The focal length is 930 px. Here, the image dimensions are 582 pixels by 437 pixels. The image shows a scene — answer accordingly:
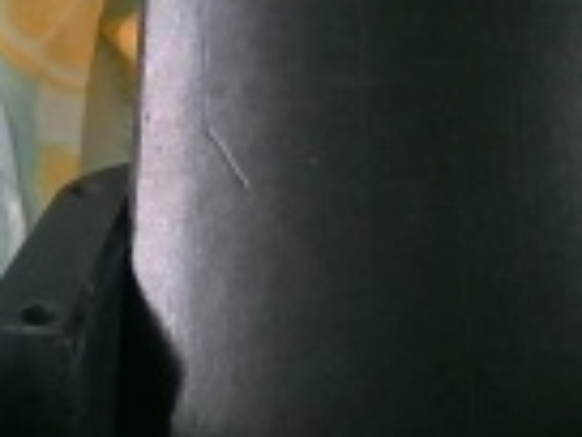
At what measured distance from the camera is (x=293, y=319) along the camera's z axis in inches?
3.33

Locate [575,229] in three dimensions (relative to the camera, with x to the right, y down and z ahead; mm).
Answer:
(26, 1, 86)

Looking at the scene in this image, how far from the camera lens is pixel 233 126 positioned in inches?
3.46

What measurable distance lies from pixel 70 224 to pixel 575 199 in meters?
0.05

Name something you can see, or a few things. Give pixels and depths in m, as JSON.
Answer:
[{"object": "box", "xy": [395, 156], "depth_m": 0.087}]

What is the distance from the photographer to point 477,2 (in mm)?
90

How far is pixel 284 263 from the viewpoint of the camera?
0.280 feet

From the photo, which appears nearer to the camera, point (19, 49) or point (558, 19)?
point (558, 19)

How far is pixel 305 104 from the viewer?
0.09m

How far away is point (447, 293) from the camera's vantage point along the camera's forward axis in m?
0.09

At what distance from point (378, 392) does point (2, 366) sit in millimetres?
32

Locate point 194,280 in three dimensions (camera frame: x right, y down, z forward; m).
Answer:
(-0.009, 0.006, 0.085)

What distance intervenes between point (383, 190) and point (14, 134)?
108mm

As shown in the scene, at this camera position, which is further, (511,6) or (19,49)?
(19,49)

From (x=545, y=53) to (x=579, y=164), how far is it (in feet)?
0.04

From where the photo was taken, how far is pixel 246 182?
0.09 m

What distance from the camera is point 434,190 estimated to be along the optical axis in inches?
3.40
